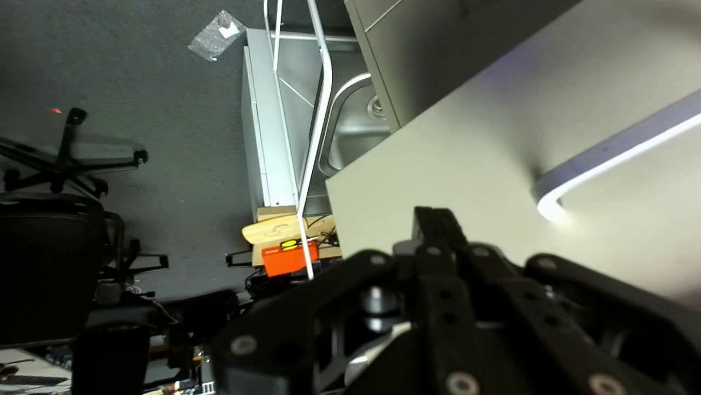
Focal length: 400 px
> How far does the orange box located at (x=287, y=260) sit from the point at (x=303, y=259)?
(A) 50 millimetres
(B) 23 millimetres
(A) 50 millimetres
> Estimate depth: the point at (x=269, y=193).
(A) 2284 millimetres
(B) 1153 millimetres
(B) 1153 millimetres
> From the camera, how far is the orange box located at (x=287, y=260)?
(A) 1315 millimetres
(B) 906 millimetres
(A) 1315 millimetres
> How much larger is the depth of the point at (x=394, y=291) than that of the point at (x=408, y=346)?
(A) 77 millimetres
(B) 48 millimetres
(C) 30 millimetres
(C) 30 millimetres
